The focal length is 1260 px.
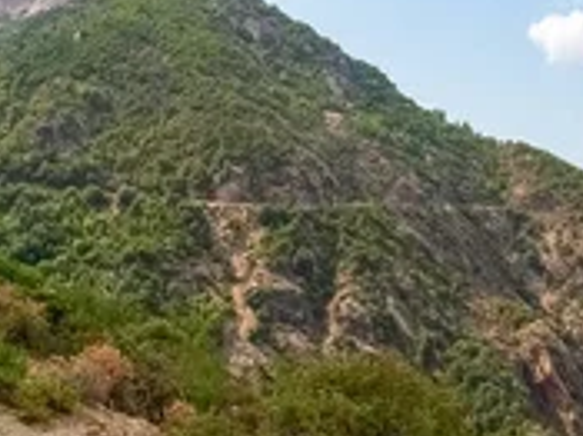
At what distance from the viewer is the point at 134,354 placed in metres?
23.4

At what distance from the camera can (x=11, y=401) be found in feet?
60.1

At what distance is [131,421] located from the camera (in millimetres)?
19486

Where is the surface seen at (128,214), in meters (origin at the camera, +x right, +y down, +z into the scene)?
(-9.22, -0.17, 76.67)

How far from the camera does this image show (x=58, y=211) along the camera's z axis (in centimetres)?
7424

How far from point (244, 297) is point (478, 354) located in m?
16.0

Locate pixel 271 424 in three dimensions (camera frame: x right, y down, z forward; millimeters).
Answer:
(-236, 2769, 17149)

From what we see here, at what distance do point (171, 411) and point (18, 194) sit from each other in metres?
57.9

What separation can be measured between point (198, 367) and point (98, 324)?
377 cm

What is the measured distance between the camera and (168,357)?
24076 mm

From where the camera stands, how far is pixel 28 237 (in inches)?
2737

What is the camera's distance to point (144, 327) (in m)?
27.3

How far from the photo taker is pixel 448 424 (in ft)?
56.7

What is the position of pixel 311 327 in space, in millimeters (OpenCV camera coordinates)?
(1211, 6134, 70985)

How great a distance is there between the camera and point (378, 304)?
75.9 metres
